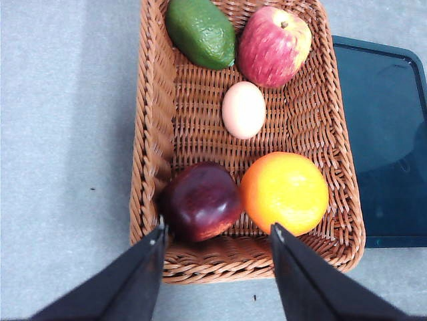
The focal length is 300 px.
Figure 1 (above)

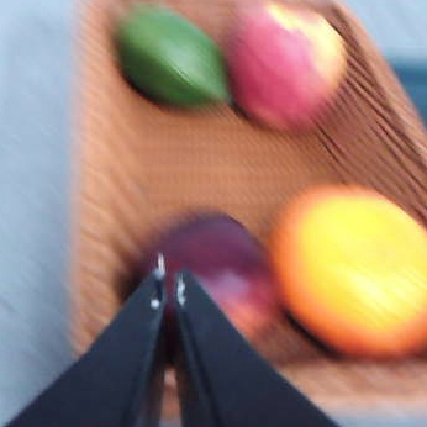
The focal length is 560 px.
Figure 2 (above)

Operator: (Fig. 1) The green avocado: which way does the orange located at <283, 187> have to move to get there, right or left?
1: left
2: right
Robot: 1
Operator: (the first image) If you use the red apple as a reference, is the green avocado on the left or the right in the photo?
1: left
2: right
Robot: 1
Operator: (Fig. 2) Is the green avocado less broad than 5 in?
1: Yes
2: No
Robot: 1
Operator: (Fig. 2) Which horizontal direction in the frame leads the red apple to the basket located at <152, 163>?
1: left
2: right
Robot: 1
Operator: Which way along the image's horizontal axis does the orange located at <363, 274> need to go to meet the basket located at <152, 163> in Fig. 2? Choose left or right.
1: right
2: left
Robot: 2
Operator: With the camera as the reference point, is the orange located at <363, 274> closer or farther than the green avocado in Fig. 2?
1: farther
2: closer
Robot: 2
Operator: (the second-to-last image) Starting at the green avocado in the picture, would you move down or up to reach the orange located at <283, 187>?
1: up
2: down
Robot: 2
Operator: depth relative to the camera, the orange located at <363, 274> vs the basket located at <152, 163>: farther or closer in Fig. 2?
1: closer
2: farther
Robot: 1
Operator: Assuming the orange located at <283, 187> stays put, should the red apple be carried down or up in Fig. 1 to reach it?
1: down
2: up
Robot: 1
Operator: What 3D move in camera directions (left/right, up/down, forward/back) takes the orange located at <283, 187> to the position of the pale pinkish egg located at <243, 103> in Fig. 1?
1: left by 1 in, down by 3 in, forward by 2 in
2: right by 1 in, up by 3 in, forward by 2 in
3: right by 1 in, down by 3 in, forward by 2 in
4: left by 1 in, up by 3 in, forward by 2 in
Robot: 4
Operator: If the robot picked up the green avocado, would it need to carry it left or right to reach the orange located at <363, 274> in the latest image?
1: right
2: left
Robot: 1
